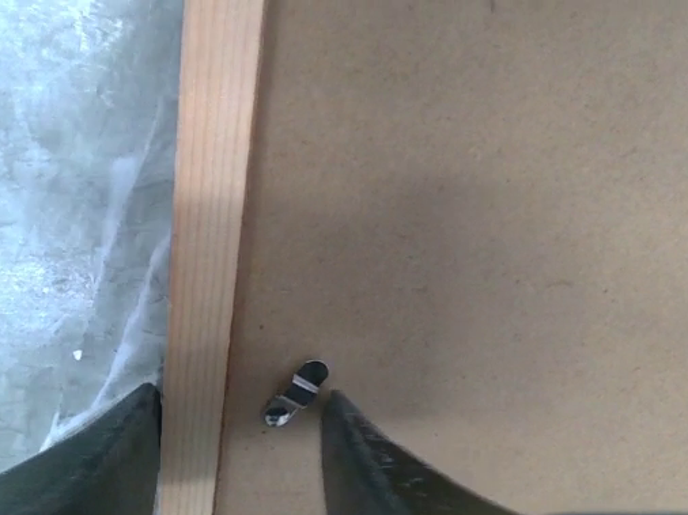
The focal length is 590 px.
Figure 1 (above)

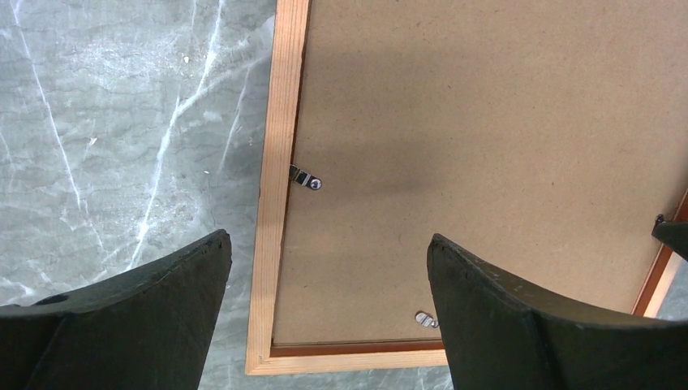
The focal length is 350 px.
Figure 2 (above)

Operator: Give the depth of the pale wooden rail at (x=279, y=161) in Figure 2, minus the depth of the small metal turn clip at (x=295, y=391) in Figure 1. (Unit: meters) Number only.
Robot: 0.038
